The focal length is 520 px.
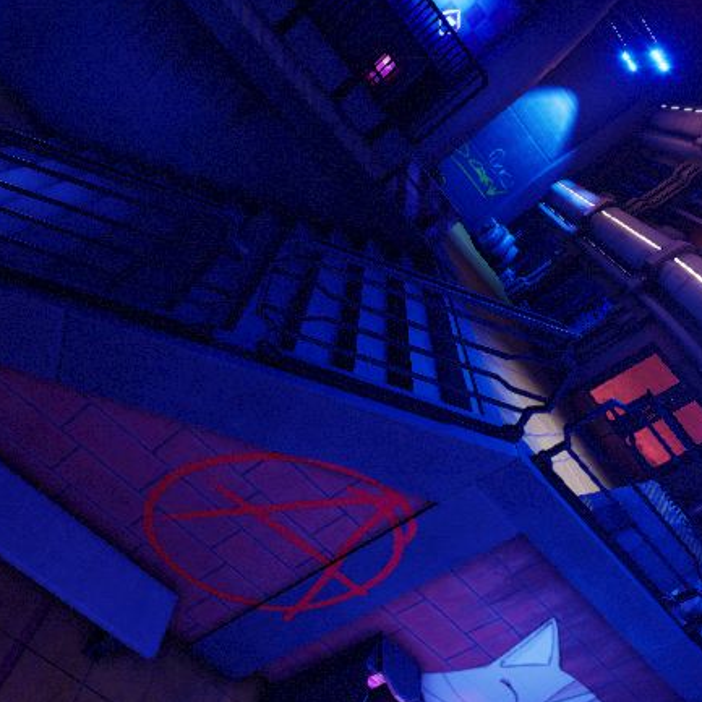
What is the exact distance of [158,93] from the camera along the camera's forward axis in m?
9.35

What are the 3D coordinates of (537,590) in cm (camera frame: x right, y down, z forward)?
(208, 263, 616)

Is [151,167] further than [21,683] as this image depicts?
Yes

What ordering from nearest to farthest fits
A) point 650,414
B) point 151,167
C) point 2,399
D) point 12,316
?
point 12,316
point 2,399
point 151,167
point 650,414

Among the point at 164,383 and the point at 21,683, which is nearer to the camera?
the point at 164,383

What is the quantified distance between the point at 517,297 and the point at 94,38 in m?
15.2

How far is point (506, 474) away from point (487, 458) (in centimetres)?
26

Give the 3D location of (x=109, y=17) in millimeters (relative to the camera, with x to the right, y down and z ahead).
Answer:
(-4379, -6074, 8734)

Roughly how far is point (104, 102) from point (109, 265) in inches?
199

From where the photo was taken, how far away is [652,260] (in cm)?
1342

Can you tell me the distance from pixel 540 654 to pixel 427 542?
2.55m

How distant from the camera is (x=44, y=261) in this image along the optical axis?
614cm

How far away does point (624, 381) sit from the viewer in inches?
549

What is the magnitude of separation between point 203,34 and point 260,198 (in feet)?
10.2

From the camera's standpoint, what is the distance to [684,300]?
1240 cm

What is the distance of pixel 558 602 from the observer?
20.4ft

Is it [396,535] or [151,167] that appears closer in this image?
[396,535]

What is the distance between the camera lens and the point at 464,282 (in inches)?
466

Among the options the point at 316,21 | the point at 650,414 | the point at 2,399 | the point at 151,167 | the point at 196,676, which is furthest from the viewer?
the point at 650,414

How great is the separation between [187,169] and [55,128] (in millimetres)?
2672

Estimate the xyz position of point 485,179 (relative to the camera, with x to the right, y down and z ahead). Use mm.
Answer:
(5932, -7656, 22150)

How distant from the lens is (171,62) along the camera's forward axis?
9.06 metres

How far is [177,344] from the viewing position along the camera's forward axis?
4.54m
